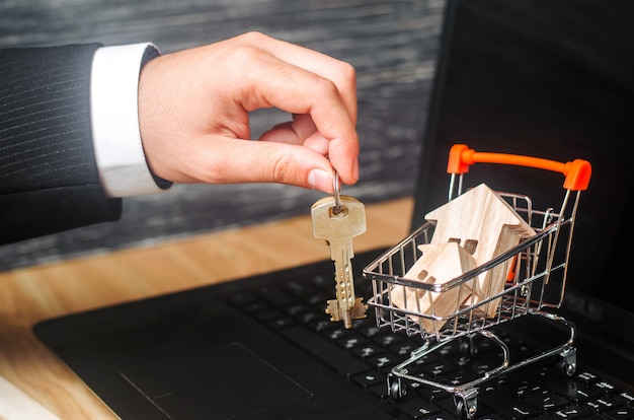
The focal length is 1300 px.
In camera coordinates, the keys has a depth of 59 centimeters.
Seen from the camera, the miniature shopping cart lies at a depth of 57 centimeters.
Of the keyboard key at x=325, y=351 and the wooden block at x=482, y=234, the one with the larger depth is the keyboard key.
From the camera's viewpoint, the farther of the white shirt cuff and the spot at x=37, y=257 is the spot at x=37, y=257.
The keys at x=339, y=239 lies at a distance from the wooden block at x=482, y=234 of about 6 centimeters.
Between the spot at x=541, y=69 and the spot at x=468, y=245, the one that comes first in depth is the spot at x=468, y=245.
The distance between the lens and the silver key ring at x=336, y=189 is 59 centimeters.
